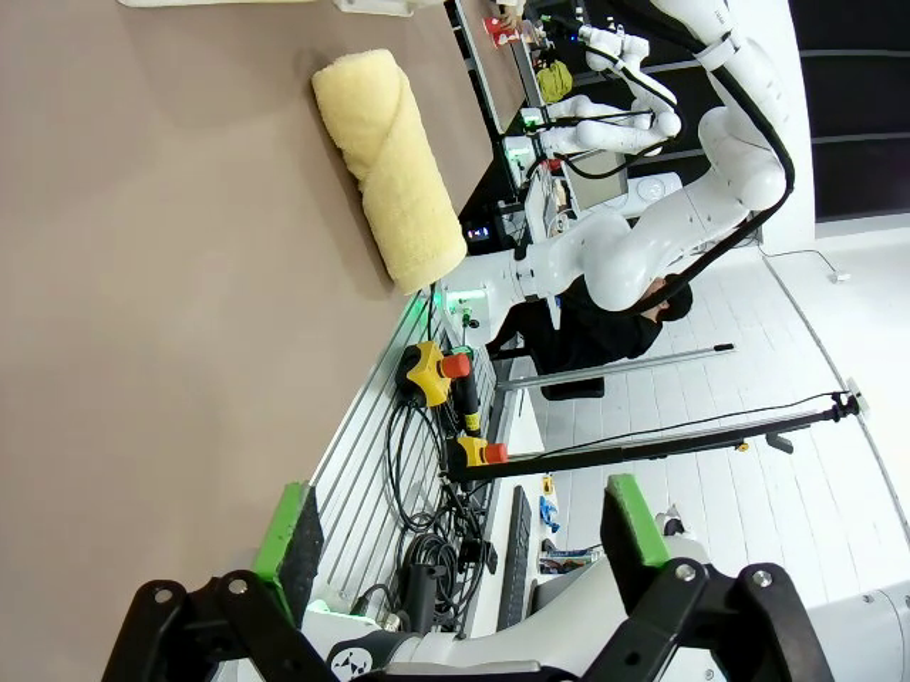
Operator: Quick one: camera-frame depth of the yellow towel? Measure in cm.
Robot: 40.8
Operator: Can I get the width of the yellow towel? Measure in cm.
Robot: 6.9
